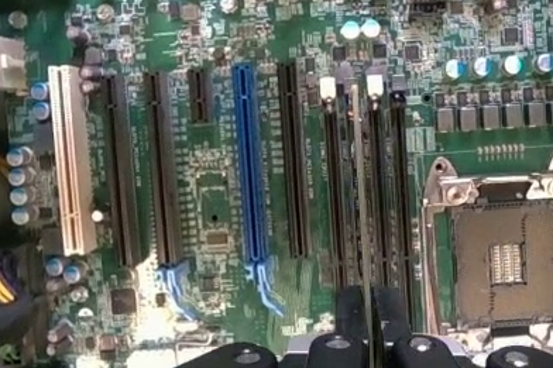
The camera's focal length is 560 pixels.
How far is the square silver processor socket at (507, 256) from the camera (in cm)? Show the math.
Actual size ≈ 7.1 cm
Edges: (507, 175), (507, 326)
Apparent size = 326 - 175 = 151 px
Depth = focal length × actual size / apparent size = 560 × 7.1 / 151 = 26.3 cm
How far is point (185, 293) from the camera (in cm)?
26.6
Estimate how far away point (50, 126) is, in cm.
25.8
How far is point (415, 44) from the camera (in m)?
0.26
